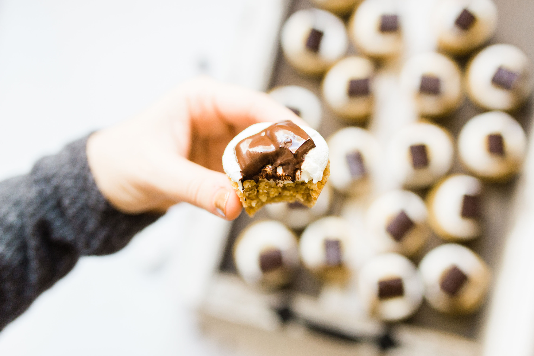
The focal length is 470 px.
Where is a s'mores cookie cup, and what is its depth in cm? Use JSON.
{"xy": [277, 164], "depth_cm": 21.1}
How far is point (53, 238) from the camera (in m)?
0.277
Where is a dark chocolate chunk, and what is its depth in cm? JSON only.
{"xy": [273, 152], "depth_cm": 20.7}
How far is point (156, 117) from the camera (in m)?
0.278
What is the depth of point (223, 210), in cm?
22.6
